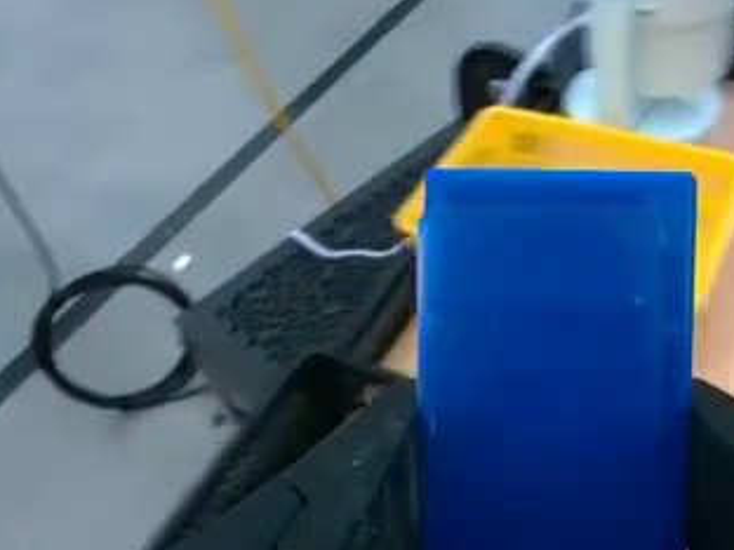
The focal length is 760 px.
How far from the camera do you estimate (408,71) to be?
7.202 feet

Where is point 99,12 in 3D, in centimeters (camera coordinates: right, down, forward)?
(-92.5, -92.4, 282.1)

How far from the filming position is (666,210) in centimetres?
9.2

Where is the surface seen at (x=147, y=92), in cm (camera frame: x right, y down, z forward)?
(-64.0, -54.0, 236.1)

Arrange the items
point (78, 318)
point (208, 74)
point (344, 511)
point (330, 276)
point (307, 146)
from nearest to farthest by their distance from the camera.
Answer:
point (344, 511), point (330, 276), point (78, 318), point (307, 146), point (208, 74)

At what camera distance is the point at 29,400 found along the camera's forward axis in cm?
157.1

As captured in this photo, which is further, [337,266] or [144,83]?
[144,83]

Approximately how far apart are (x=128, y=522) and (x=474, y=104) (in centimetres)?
105.8

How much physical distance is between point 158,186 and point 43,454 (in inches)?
30.27

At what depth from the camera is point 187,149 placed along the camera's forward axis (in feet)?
6.912

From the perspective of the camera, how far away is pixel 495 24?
7.593ft

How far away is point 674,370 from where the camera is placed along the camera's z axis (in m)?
0.091

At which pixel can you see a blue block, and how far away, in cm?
[554, 407], 9.3 cm

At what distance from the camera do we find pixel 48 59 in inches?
102.78

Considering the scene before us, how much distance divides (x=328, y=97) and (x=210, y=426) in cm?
108.2

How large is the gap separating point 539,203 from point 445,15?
2.457 metres

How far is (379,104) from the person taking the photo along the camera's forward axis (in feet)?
6.878

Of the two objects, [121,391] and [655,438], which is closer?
[655,438]
